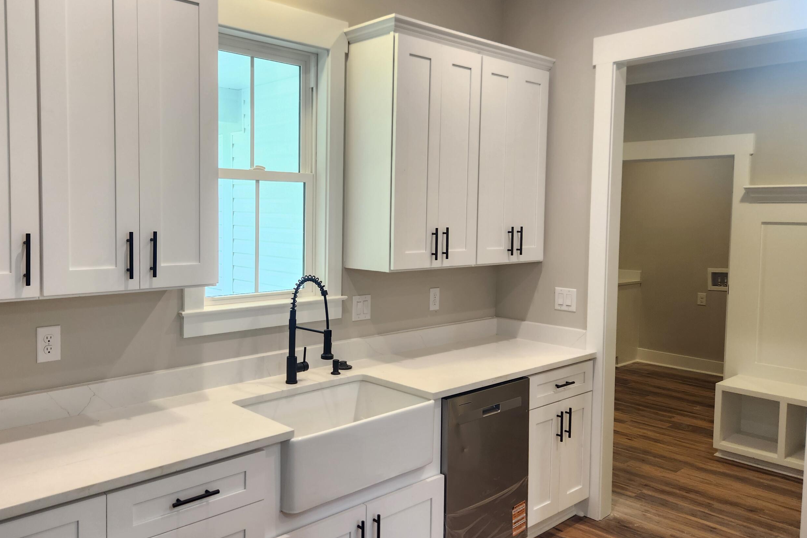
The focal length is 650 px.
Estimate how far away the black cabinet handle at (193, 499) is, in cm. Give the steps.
Edge pixels: (172, 504), (219, 489)
True size ≈ 14.7 cm
Size in pixels = √((219 - 172)² + (504 - 489)²) = 49 px
Depth = focal length × true size / size in pixels = 650 × 14.7 / 49 = 195.0 cm
